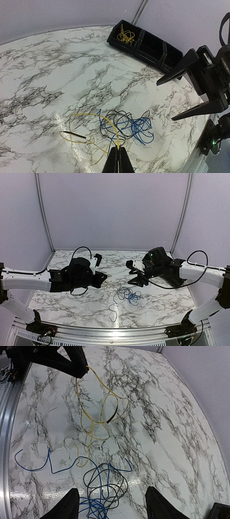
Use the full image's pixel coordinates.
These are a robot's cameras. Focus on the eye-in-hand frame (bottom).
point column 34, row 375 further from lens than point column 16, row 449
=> Yes
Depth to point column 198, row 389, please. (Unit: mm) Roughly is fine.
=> ~474 mm
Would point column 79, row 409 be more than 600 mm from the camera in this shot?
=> No
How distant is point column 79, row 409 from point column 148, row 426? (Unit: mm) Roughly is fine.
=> ~200 mm
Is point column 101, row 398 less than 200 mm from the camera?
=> No
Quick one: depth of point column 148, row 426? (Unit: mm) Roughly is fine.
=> ~345 mm
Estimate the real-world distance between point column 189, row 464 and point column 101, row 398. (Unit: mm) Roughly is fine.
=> ~331 mm
